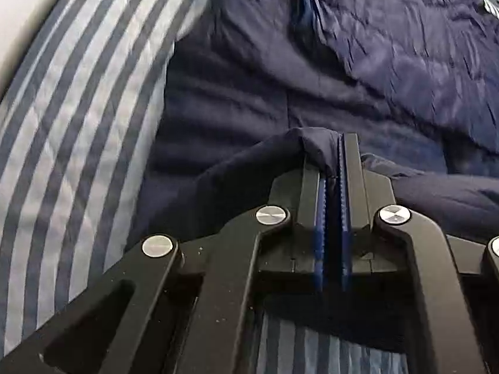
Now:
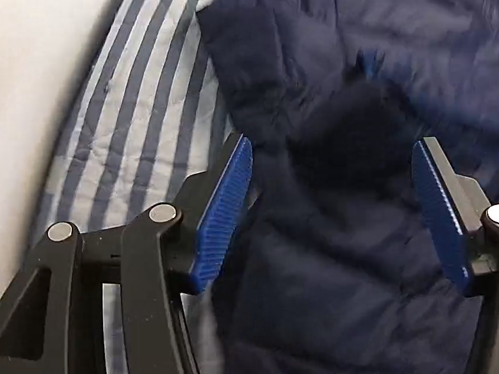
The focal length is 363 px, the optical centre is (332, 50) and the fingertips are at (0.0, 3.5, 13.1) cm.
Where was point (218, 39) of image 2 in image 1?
out of view
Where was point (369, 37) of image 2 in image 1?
out of view
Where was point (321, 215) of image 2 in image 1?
[256, 29]
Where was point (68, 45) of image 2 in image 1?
out of view
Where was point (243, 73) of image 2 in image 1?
out of view
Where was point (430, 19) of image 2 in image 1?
out of view
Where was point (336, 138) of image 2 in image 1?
out of view
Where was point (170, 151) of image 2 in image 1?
out of view
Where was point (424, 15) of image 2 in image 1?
out of view
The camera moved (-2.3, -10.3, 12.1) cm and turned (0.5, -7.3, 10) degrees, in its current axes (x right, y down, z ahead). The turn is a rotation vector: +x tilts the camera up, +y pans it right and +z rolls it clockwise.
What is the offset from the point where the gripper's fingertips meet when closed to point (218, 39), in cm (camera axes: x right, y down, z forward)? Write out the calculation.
Same point in image 1: out of view, so can't triangulate
Depth by eye ≈ 25.4 cm
Right of the camera ≈ -8.3 cm
Down from the camera ≈ -0.8 cm
From the fingertips = (right, down, depth) - fingertips = (-8.3, -0.8, 25.4) - (0.0, 3.5, 13.1) = (-8.3, -4.3, 12.3) cm
Between the fingers? no
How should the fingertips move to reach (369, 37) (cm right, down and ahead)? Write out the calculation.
Same point in image 1: out of view, so can't triangulate
Depth by eye ≈ 30.5 cm
Right of the camera = (x - centre x) · depth / focal length = (369 - 332) · 30.5 / 363 = 3.1 cm
Down from the camera = (y - centre y) · depth / focal length = (37 - 50) · 30.5 / 363 = -1.1 cm
From the fingertips = (right, down, depth) - fingertips = (3.1, -1.1, 30.5) - (0.0, 3.5, 13.1) = (3.1, -4.6, 17.4) cm
Between the fingers? no
